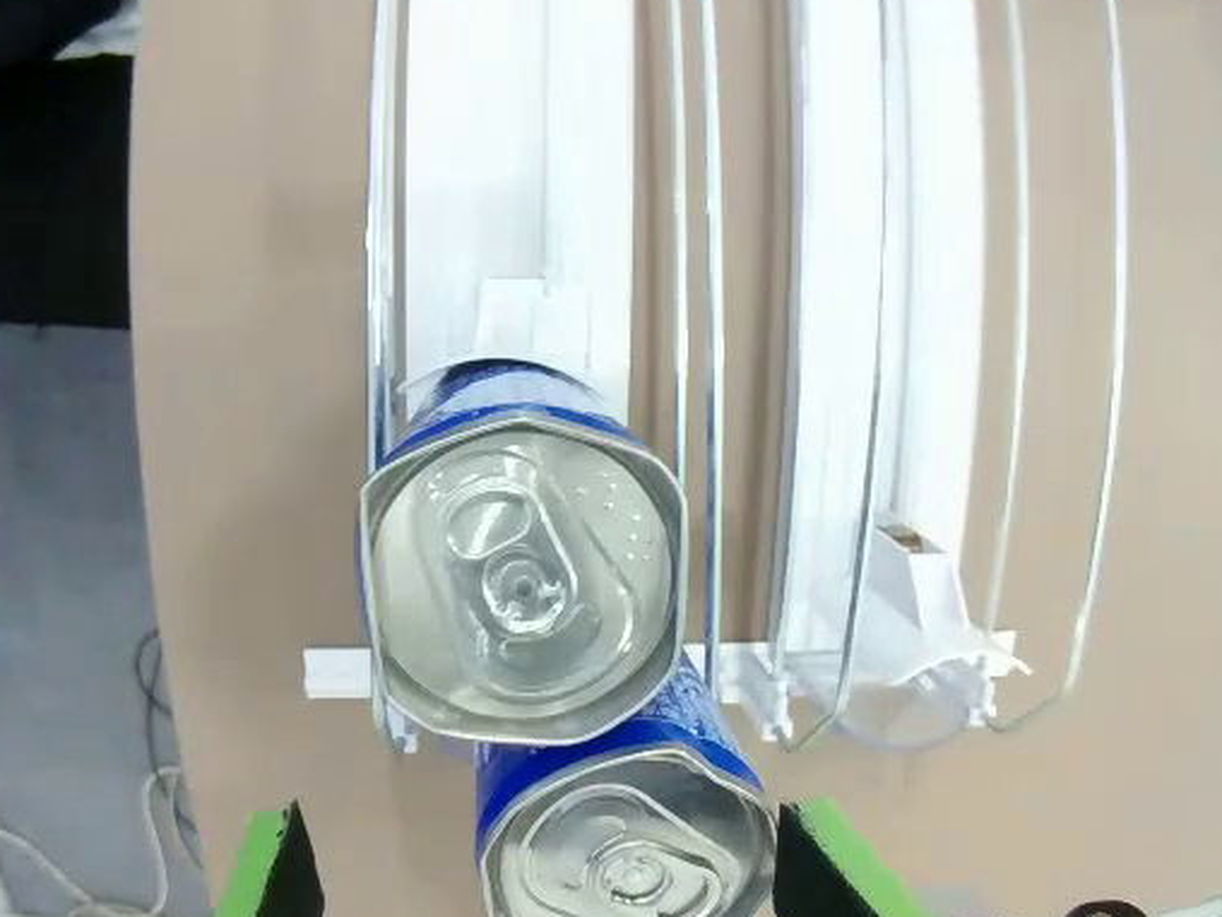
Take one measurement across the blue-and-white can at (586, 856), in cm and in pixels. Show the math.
True span ≈ 5.1 cm
Edges: (485, 899), (761, 785)
Apparent span = √((761 - 485)² + (899 - 785)²) = 299 px
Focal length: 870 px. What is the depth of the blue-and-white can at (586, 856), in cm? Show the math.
Depth = focal length × true span / apparent span = 870 × 5.1 / 299 = 14.8 cm
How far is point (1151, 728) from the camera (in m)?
0.306
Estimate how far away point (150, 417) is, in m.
0.254
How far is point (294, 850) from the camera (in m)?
0.131
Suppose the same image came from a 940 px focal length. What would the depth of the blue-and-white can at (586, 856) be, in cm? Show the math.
Depth = focal length × true span / apparent span = 940 × 5.1 / 299 = 16.0 cm
